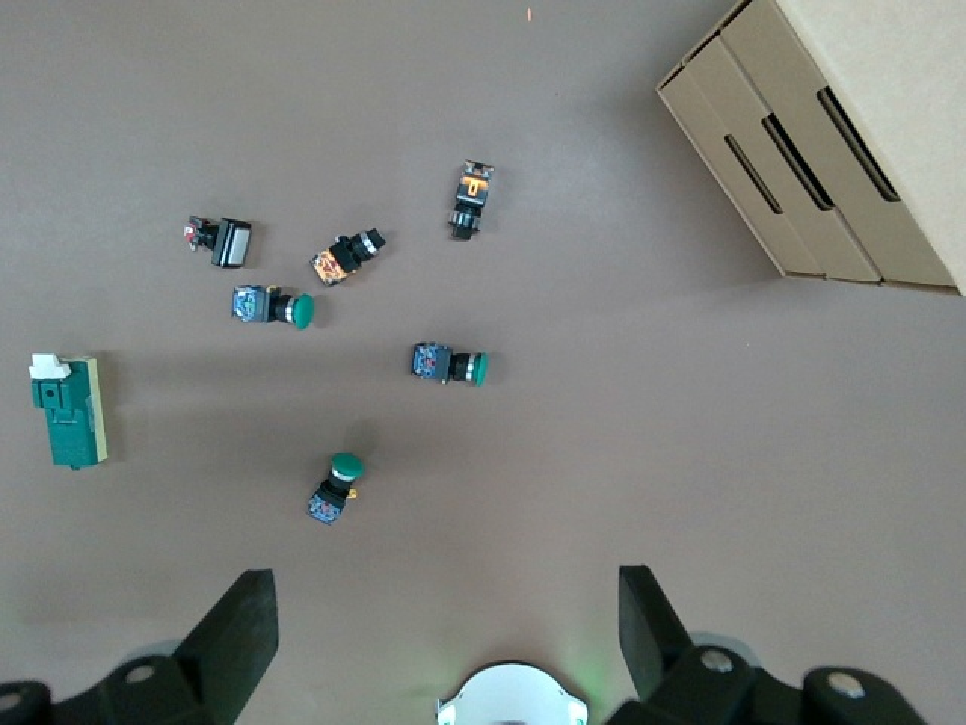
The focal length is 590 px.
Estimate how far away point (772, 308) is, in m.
0.635
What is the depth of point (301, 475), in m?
0.684
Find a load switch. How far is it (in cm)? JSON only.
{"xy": [68, 411], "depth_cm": 63.2}
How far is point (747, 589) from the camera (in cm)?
70.5
